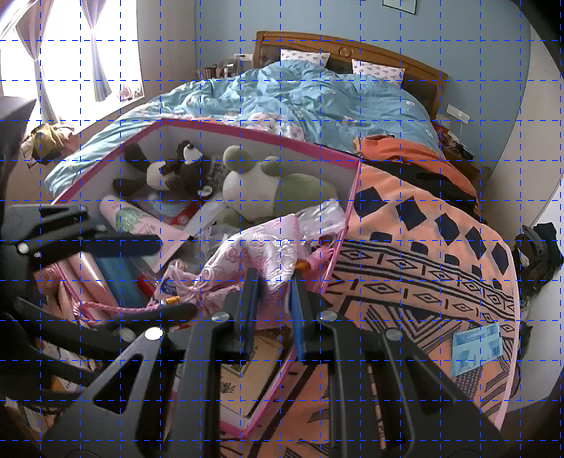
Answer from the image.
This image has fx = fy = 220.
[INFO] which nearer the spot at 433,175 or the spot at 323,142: The spot at 433,175
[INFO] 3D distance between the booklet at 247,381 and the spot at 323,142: 717 millimeters
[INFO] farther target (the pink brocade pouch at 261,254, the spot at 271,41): The spot at 271,41
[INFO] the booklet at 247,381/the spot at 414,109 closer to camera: The booklet at 247,381
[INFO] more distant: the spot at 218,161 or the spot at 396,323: The spot at 218,161
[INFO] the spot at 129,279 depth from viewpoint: 173 millimeters
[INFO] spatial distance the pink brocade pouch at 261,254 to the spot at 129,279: 146 millimeters
